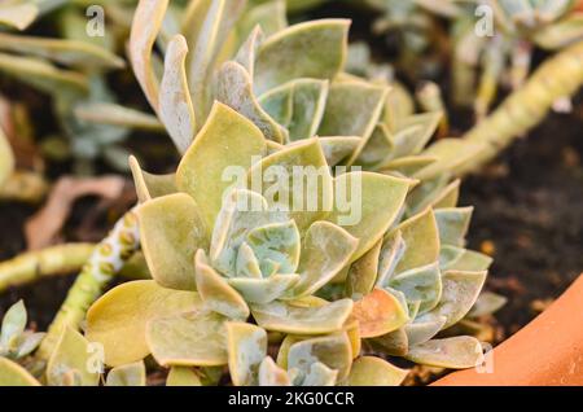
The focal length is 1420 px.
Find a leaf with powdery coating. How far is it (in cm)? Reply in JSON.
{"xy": [218, 158], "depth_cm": 37.5}
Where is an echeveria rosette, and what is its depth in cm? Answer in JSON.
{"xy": [242, 263], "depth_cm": 36.2}
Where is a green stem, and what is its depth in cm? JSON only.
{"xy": [93, 279], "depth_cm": 40.8}
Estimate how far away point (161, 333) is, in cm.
35.5
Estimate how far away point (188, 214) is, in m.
0.36
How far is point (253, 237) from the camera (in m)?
0.37
